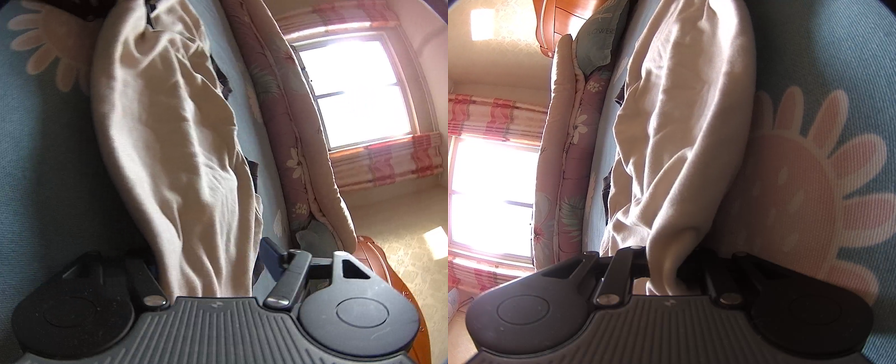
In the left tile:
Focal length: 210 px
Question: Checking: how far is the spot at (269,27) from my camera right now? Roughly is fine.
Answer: About 68 centimeters

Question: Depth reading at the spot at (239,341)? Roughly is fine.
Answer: About 4 centimeters

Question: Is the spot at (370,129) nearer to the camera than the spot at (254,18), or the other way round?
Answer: The spot at (254,18)

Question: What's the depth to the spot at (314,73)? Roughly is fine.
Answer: About 205 centimeters

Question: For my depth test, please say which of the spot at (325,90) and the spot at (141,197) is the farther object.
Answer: The spot at (325,90)

